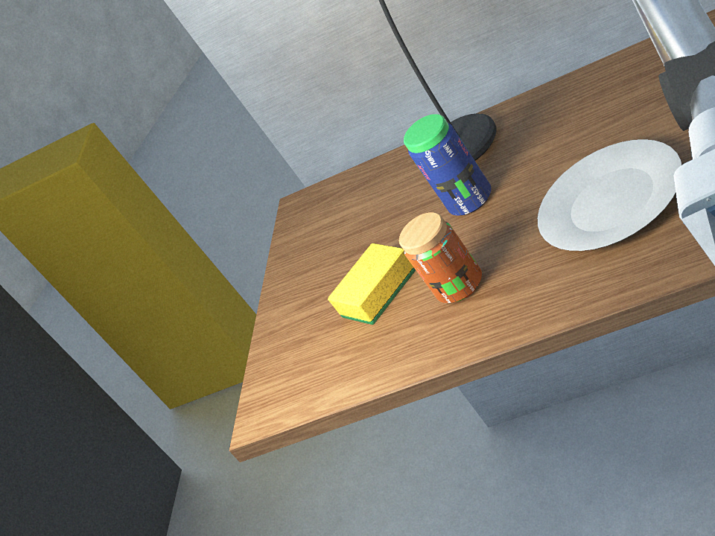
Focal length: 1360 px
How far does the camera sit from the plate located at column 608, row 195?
It's roughly 1.8 meters from the lens.
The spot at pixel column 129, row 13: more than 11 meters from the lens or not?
Nope
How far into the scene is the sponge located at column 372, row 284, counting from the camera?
Looks like 1.9 meters.
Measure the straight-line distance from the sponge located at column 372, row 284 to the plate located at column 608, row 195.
Best guess: 0.3 meters.
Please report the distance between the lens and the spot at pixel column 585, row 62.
About 2.2 meters.
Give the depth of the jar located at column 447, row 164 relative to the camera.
Estimated at 1.9 meters.
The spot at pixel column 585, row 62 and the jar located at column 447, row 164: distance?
About 0.4 meters, straight-line.
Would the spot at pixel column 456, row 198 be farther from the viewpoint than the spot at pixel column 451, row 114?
Nope
